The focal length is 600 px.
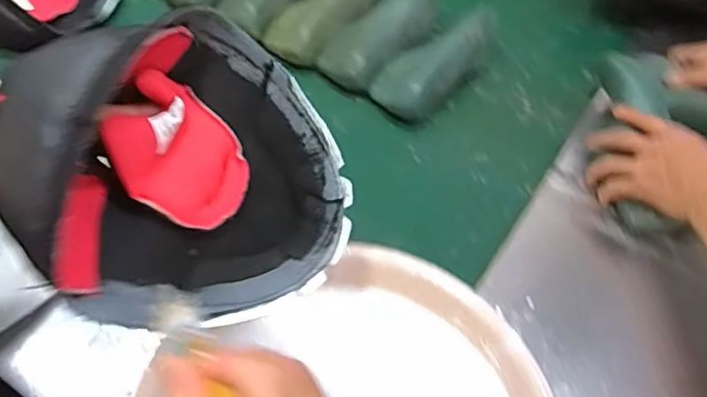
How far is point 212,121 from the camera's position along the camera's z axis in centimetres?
38.4

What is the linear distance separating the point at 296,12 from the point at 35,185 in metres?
0.660

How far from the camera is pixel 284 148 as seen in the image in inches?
16.29

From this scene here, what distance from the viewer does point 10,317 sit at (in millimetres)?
538

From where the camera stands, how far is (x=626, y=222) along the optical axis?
2.319ft

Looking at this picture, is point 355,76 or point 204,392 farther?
point 355,76

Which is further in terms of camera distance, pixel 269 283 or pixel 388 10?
pixel 388 10

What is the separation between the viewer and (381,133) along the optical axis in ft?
2.699

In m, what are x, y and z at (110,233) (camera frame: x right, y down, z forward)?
(-0.142, 0.021, 0.339)

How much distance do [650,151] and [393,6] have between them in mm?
404

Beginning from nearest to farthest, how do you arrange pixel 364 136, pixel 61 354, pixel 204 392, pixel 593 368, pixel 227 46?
1. pixel 204 392
2. pixel 227 46
3. pixel 61 354
4. pixel 593 368
5. pixel 364 136

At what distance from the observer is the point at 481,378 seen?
516 mm

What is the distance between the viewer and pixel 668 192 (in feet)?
2.154

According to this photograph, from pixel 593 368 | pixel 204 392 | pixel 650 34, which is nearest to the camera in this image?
pixel 204 392

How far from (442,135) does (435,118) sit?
0.030m

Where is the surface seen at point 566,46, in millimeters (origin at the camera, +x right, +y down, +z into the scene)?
(329, -237, 976)

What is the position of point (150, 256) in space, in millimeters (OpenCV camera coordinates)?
(-122, 35, 351)

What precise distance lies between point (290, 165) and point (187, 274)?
0.345ft

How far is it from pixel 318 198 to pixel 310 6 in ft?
1.825

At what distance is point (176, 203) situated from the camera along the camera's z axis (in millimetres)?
361

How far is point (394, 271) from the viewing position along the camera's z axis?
51.8cm

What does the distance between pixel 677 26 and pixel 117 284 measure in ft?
3.020

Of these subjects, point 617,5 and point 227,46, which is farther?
point 617,5
